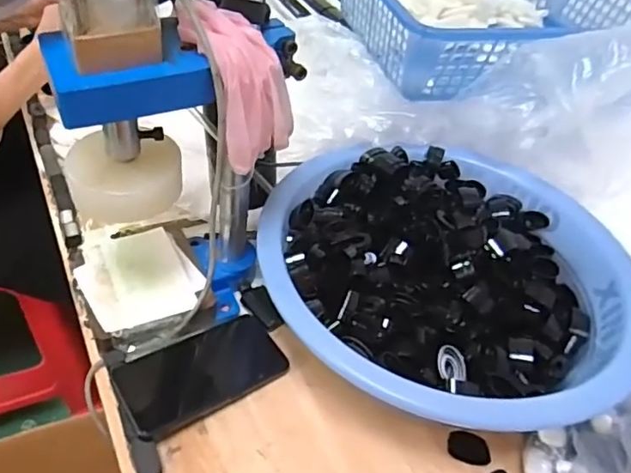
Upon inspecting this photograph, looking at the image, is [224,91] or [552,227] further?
[552,227]

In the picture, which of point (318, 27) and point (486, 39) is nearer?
point (486, 39)

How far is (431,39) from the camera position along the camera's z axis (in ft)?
1.877

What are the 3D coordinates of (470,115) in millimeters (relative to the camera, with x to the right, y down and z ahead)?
(173, -142, 662)

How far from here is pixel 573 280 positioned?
1.984 feet

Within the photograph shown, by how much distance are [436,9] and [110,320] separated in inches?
22.78

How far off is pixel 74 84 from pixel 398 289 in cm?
36.3

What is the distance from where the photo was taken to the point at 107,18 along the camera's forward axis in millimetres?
349

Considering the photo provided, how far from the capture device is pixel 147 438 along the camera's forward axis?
46.4 cm

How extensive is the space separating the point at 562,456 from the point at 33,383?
3.175 ft

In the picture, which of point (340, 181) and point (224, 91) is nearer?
point (224, 91)

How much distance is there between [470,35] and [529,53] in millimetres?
60

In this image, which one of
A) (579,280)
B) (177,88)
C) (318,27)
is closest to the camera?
(177,88)

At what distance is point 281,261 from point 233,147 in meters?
0.131

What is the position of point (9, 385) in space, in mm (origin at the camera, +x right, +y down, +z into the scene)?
(-619, 303, 1047)

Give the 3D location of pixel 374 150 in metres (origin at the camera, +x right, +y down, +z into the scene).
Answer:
(0.065, -0.100, 0.646)

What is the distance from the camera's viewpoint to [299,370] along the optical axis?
56.2 cm

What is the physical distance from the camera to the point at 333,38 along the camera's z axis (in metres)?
0.722

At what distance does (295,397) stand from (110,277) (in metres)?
0.225

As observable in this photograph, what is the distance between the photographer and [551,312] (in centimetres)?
56.0

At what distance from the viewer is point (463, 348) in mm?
538

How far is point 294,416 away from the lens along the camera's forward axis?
52.6 cm

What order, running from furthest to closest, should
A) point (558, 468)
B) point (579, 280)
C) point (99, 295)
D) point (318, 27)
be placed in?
1. point (318, 27)
2. point (579, 280)
3. point (99, 295)
4. point (558, 468)
